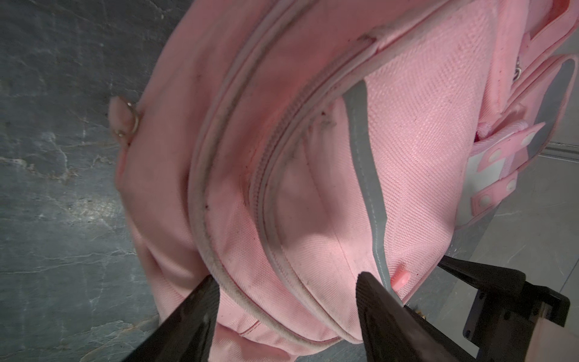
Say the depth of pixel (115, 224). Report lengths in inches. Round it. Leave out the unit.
6

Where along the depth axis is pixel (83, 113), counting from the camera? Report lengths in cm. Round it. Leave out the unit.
12

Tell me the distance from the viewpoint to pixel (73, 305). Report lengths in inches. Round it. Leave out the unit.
6

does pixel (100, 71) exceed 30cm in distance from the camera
no

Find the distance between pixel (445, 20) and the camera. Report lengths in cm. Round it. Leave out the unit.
7

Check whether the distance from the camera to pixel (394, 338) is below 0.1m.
yes

